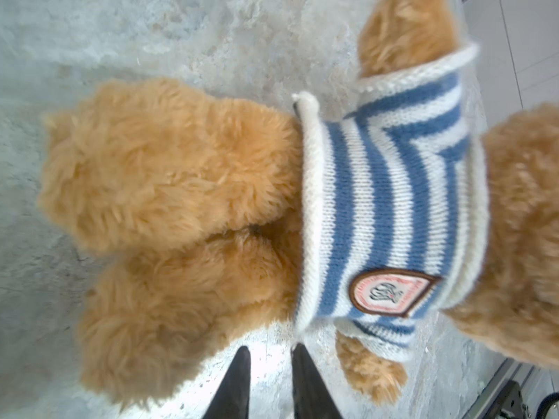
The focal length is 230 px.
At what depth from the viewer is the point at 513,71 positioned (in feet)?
1.73

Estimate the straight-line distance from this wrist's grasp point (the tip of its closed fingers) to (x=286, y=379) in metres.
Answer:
0.10

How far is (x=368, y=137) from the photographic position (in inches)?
4.10

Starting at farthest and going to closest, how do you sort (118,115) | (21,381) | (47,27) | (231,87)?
(231,87) > (47,27) > (21,381) > (118,115)

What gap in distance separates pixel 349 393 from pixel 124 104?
0.825 feet

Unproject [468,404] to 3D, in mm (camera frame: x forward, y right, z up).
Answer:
(318, 261, -251)

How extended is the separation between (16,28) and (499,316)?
270mm

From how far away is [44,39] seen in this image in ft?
0.42

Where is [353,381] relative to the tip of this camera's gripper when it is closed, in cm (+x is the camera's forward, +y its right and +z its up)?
(3.4, 4.4, -3.2)

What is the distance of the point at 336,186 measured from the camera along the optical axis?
9.2 cm

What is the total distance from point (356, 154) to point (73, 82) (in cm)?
15.8

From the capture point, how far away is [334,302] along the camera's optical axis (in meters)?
0.10

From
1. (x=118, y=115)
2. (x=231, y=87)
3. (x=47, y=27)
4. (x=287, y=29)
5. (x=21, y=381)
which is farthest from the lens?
(x=287, y=29)

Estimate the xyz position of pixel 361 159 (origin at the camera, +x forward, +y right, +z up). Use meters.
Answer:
(0.097, 0.033, 0.019)

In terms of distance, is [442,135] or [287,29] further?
[287,29]

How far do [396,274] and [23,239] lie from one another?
0.568 ft

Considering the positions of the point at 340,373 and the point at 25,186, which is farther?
the point at 340,373

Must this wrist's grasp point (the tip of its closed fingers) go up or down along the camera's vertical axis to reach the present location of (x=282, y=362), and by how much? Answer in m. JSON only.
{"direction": "down", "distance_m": 0.053}

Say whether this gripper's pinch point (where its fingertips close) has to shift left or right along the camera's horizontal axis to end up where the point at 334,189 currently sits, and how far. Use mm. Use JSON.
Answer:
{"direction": "right", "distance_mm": 25}

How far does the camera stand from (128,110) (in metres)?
0.08

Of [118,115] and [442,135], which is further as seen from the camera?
[442,135]

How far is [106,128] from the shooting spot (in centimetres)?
7.3

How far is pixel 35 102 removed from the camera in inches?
4.74

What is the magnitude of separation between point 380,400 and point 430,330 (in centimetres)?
22.5

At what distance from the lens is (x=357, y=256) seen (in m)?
0.09

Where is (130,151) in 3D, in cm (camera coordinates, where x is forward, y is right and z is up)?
(7.3, -4.7, 1.7)
